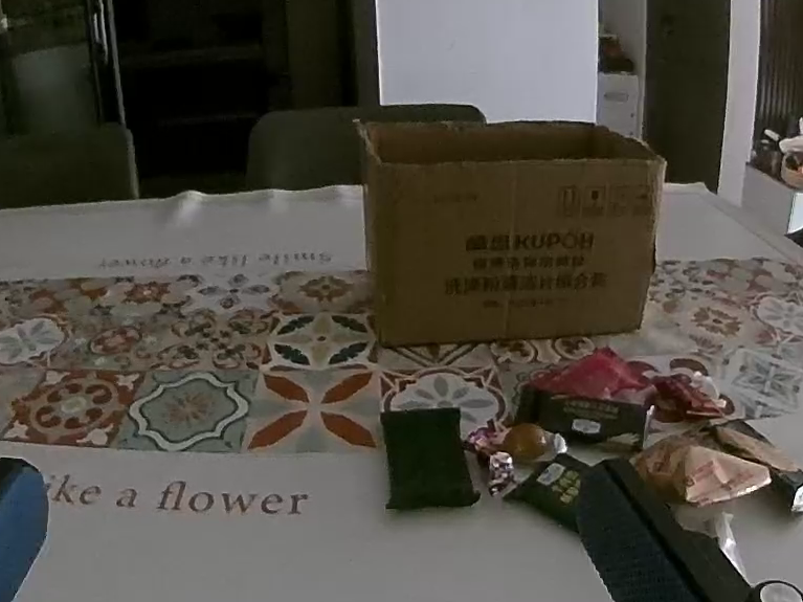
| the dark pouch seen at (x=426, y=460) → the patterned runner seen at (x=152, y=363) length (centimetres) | 25 |
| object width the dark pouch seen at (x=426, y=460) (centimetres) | 5 |
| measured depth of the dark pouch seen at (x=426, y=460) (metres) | 0.37 |
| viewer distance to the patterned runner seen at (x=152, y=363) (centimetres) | 51 |
